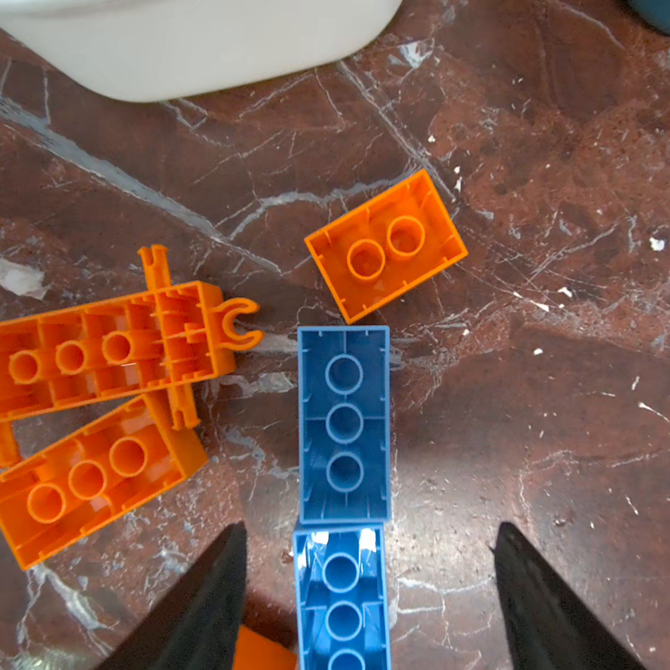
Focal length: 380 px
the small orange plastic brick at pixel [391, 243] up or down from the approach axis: up
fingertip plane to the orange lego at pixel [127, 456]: 4 cm
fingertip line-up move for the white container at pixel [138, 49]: 7 cm left; 11 cm up
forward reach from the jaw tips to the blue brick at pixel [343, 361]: 5 cm
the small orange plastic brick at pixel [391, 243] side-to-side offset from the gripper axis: 1 cm right
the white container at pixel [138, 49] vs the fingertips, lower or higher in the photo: higher
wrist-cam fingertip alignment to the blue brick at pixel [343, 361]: 1 cm left; 2 cm up
